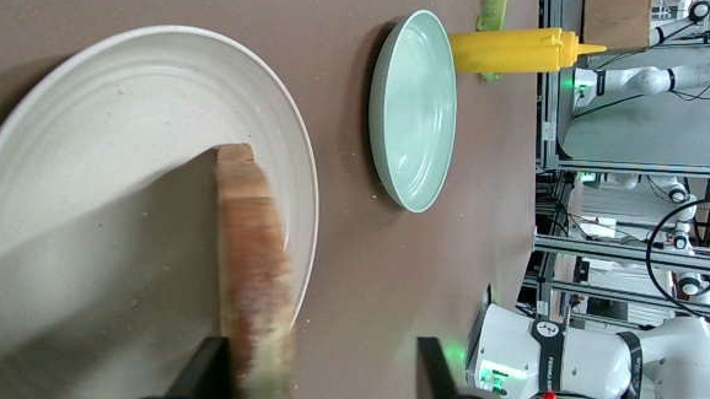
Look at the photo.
Q: Determine how far the end effector tips are from the pale green plate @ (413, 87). (Unit: cm)
A: 37.3 centimeters.
